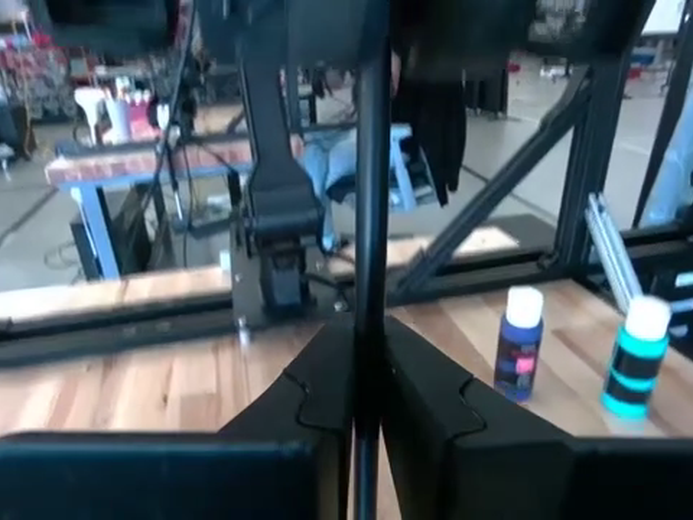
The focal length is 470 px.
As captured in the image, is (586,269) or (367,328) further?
(586,269)

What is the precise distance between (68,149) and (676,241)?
1620 mm

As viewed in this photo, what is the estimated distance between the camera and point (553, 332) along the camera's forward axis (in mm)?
510

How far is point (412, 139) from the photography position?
5.776 feet

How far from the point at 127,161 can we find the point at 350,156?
2.694 ft

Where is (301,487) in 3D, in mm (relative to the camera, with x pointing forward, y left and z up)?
(35, 3, -17)

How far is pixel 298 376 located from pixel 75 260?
3.04 meters

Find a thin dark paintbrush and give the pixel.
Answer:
[360,174]

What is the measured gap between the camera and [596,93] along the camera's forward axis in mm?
519

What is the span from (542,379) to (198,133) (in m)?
1.38

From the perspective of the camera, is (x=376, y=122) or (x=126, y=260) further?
(x=126, y=260)

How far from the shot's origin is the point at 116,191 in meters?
1.70

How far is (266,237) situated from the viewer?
48.0cm

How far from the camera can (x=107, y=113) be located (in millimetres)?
1603

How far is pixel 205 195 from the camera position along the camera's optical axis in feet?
9.36

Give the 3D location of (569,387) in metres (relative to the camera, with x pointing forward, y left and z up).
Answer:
(0.433, -0.202, -0.116)

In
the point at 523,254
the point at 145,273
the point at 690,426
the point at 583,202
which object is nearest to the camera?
the point at 690,426

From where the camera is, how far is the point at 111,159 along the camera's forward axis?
137.7 cm
